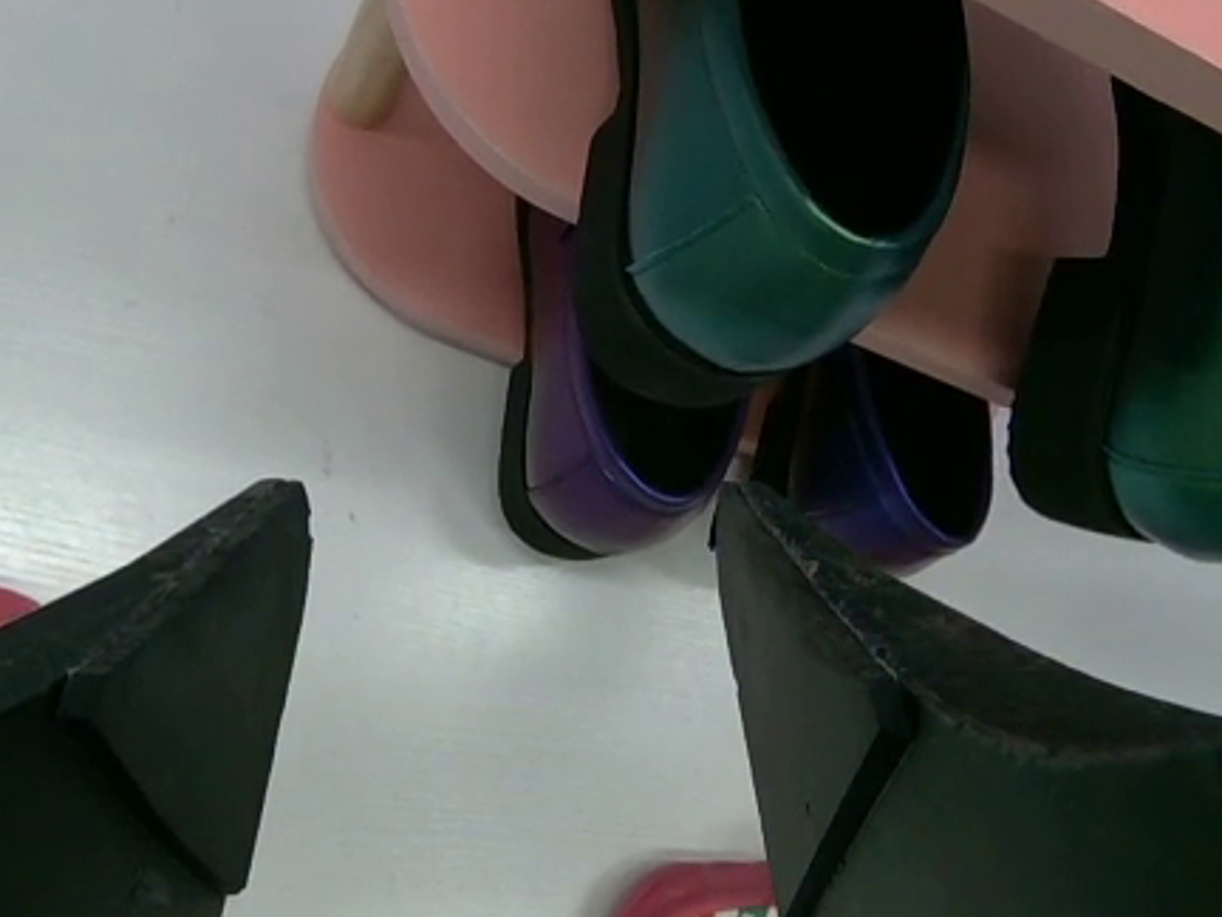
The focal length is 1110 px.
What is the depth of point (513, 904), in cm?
48.9
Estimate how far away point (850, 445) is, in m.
0.480
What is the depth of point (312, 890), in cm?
46.2
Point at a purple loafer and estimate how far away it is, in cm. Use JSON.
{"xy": [875, 448], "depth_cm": 46.6}
